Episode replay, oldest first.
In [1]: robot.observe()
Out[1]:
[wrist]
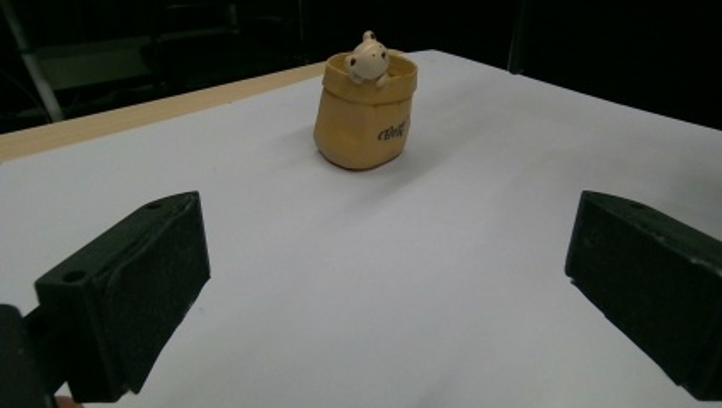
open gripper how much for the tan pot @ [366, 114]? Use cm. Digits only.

7

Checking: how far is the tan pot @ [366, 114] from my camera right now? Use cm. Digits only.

28

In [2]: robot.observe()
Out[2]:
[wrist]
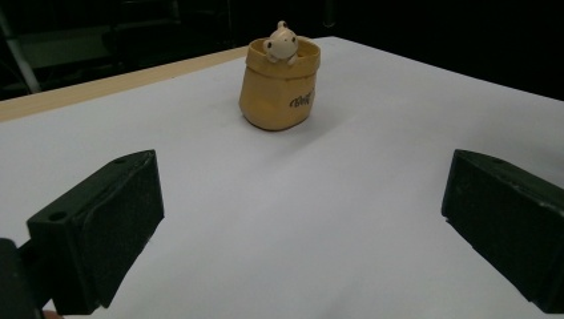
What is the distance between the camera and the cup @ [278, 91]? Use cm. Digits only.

28

